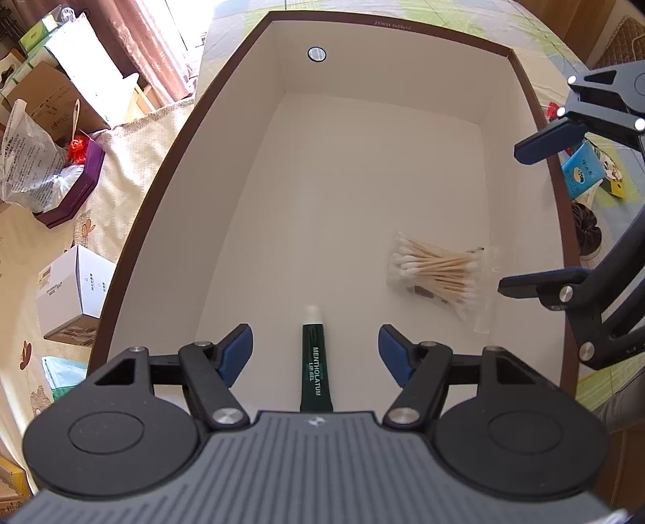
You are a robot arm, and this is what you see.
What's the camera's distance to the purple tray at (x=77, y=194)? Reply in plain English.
Maybe 0.625 m.
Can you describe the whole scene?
A large white box with a brown rim sits on a cloth-covered surface, holding a dark green tube with a white cap and a clear bag of cotton swabs. Black gripper parts with dark blue tips reach in from the bottom and the right. Around the box are assorted items, including a small white carton and a purple tray with a plastic bag.
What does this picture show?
A robot gripper is positioned over a large white box with brown edges that holds a dark green tube and a bag of cotton swabs.
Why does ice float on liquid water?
Ice is less dense than liquid water because water expands when it freezes.
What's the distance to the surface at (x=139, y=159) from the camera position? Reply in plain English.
It's about 0.670 m away.
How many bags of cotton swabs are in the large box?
Just one
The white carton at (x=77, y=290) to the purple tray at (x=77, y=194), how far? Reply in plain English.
Around 0.450 m, point to point.
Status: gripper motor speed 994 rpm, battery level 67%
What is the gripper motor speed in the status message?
994 rpm
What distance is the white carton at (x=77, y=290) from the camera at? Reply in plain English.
0.362 m from the camera.
